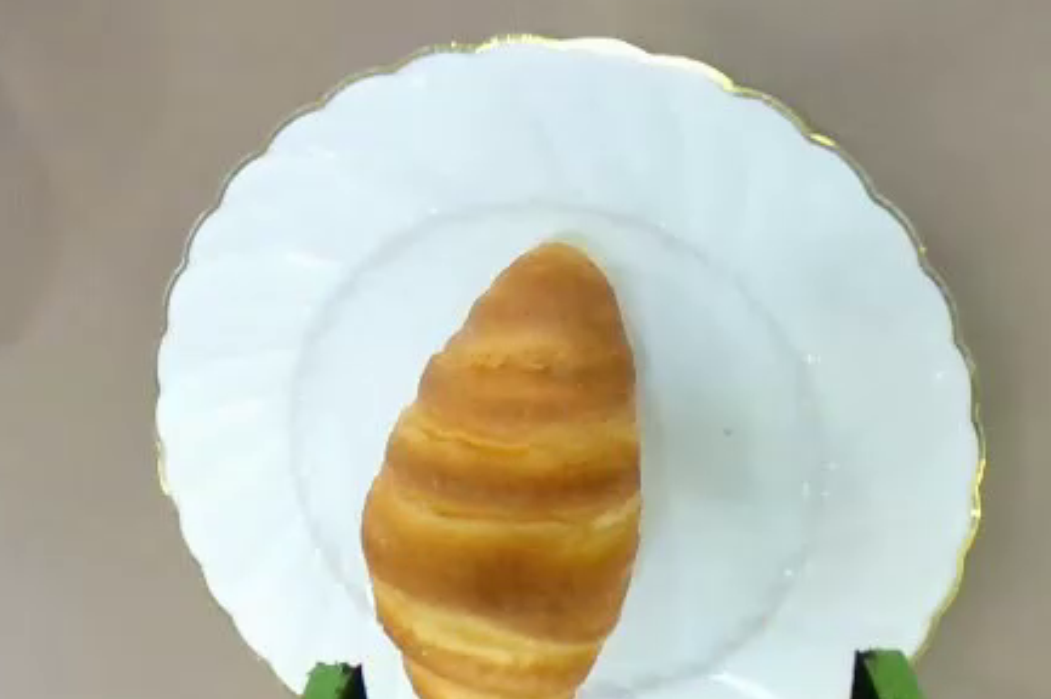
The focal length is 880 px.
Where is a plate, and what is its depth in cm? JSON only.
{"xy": [811, 450], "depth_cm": 21.1}
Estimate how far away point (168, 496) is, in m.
0.26
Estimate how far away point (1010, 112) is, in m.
0.18
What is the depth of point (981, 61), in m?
0.17
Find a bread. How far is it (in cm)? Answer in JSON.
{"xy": [508, 493], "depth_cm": 19.2}
